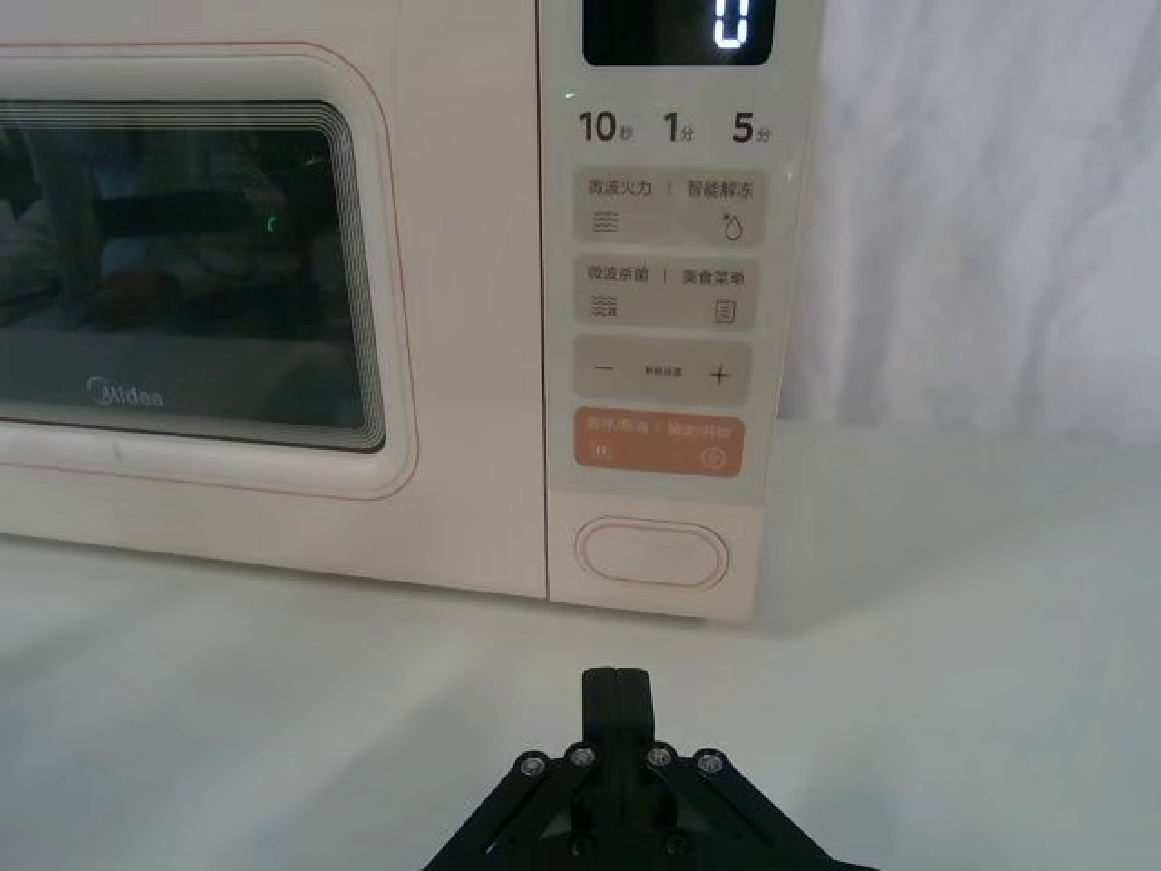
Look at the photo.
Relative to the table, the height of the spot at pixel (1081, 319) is 0.062 metres.
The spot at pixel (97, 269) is 0.136 metres above the table.
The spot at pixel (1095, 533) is 0.000 metres above the table.
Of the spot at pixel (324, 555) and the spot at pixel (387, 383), the spot at pixel (387, 383) is higher.
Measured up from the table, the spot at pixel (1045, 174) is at 0.157 metres.
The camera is 0.197 metres above the table.
